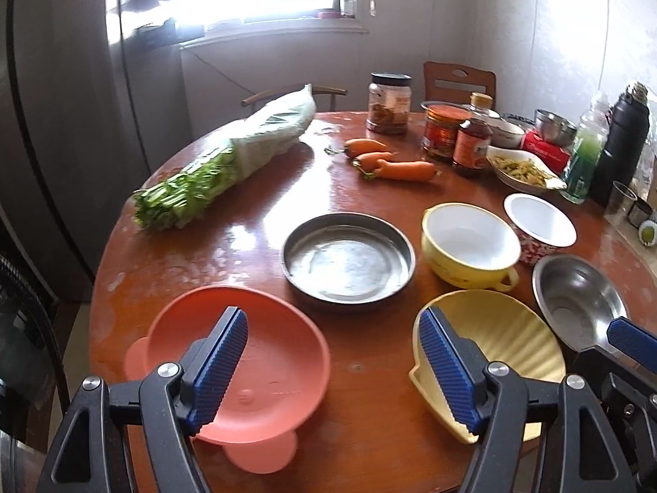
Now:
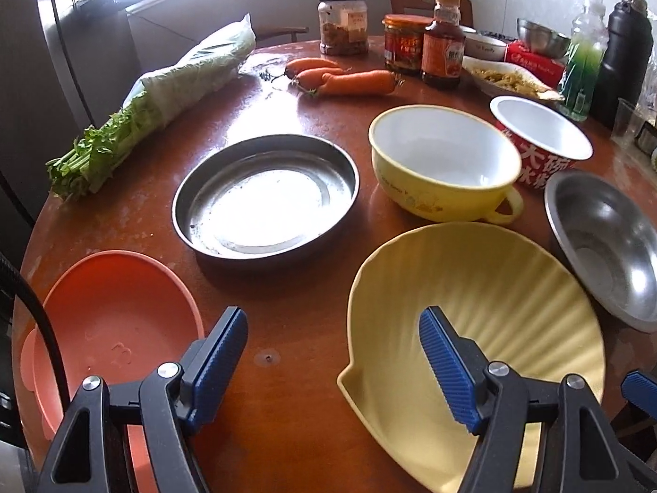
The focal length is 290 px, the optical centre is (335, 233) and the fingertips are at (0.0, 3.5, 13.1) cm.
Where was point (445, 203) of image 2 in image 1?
[469, 277]
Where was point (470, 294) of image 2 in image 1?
[481, 334]
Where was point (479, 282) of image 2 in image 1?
[487, 327]
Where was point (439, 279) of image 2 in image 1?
[463, 324]
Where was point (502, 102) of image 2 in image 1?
[514, 200]
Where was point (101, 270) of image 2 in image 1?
[222, 299]
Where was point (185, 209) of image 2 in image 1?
[285, 261]
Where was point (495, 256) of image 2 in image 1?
[498, 312]
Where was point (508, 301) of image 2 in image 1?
[504, 340]
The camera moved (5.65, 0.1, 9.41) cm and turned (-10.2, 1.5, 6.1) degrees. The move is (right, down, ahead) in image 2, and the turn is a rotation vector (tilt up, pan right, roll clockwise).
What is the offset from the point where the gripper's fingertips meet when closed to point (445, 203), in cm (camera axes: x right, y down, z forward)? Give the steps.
Same point in image 1: (469, 277)
Lens distortion: too large to triangulate
Estimated depth ≈ 16.2 cm
Right of the camera ≈ 6.5 cm
Down from the camera ≈ -1.8 cm
Offset = (right, down, depth) - fingertips = (6.5, -1.8, 16.2) - (0.0, 3.5, 13.1) = (6.5, -5.3, 3.1) cm
Is that point where the fingertips would close? no
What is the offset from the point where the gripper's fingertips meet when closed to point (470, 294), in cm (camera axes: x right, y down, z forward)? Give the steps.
Same point in image 1: (481, 334)
Lens distortion: too large to triangulate
Estimated depth ≈ 15.1 cm
Right of the camera ≈ 7.7 cm
Down from the camera ≈ 3.5 cm
Offset = (right, down, depth) - fingertips = (7.7, 3.5, 15.1) - (0.0, 3.5, 13.1) = (7.7, 0.0, 2.0) cm
Is that point where the fingertips would close? no
